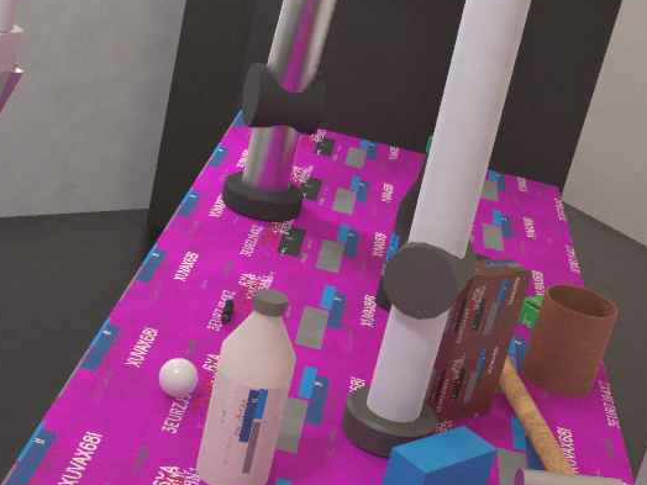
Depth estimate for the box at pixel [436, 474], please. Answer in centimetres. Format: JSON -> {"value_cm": 114}
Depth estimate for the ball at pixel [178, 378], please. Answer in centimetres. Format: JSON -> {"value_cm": 125}
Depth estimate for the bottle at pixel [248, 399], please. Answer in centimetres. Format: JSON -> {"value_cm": 110}
